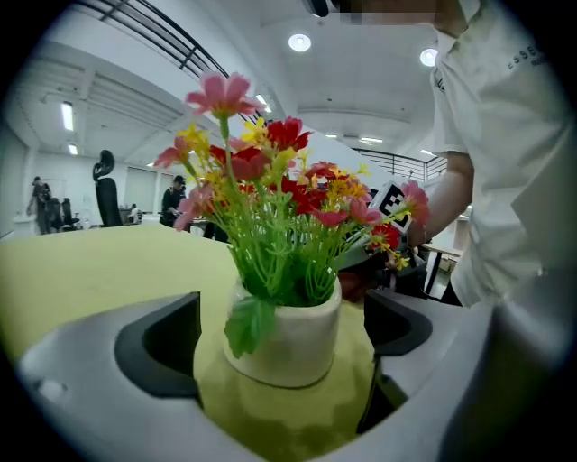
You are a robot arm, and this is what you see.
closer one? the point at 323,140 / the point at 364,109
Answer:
the point at 323,140
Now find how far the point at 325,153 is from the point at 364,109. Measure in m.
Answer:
3.99 m
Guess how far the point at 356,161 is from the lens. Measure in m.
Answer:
3.25 m
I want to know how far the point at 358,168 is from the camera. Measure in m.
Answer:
3.25 m
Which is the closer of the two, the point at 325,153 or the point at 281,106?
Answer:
the point at 325,153
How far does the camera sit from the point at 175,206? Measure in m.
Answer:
2.12 m
